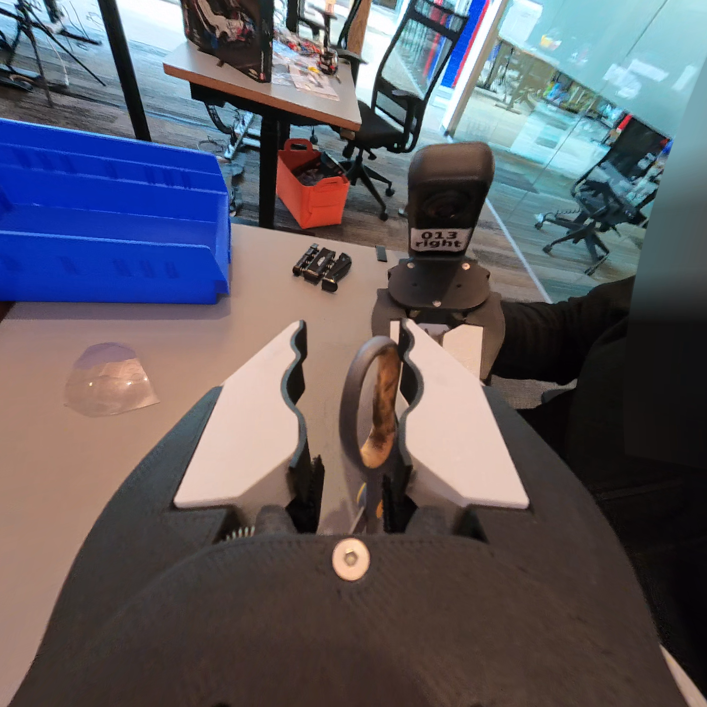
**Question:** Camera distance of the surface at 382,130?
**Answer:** 1807mm.

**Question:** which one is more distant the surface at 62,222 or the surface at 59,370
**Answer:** The surface at 62,222.

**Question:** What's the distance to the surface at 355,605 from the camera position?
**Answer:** 44mm.

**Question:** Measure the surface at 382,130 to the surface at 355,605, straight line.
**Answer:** 2256mm.

